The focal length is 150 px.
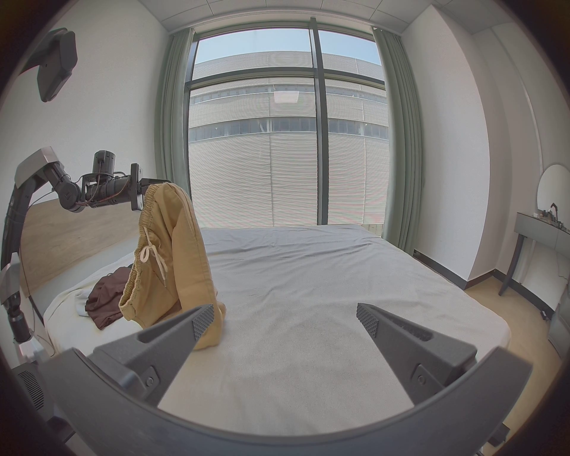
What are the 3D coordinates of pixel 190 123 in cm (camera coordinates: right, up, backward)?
(-103.2, 115.4, -132.9)

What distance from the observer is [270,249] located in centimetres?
94.7

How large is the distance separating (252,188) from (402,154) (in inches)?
62.34

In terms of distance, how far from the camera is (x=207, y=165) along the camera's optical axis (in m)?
1.458

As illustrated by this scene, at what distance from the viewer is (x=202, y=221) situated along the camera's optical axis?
5.215 ft

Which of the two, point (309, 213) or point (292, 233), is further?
point (309, 213)

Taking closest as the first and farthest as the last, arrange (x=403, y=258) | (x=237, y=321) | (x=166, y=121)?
(x=237, y=321) → (x=403, y=258) → (x=166, y=121)

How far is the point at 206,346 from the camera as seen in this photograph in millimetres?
316

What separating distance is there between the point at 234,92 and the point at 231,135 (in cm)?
50.6

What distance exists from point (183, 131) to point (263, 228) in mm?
1332

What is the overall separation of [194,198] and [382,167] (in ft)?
6.741

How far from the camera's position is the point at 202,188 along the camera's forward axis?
1510mm

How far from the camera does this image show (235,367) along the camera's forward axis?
272mm

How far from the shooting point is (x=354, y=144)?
135.4 cm

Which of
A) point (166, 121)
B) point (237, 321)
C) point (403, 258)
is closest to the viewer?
point (237, 321)

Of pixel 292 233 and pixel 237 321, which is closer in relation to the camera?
pixel 237 321

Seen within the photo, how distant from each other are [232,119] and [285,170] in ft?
2.588

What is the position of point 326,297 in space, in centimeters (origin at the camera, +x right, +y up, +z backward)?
(14.8, -24.5, -50.7)

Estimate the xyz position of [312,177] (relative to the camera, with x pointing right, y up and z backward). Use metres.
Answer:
(0.292, 0.519, -1.536)

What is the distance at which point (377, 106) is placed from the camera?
1.241 meters

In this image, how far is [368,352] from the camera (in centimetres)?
27.9

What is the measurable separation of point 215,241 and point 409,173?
6.282ft

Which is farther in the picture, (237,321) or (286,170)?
(286,170)
